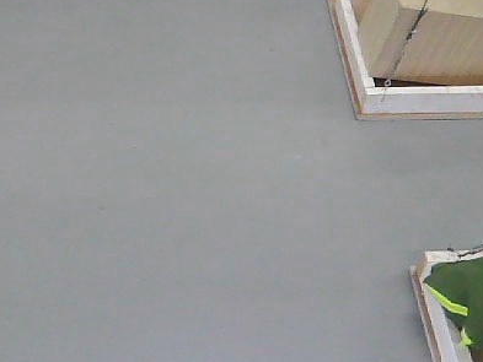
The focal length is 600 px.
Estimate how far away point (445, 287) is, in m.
1.28
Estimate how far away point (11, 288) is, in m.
1.45
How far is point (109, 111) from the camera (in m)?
1.84
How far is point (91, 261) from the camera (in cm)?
149.6
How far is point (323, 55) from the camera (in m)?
1.99
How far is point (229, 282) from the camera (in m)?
1.46
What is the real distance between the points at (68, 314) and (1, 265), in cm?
23.3
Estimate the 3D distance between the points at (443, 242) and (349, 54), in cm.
69.5
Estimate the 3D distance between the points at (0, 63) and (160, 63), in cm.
53.1
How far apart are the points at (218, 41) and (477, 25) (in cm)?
81.7
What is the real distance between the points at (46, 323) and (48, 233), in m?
0.24
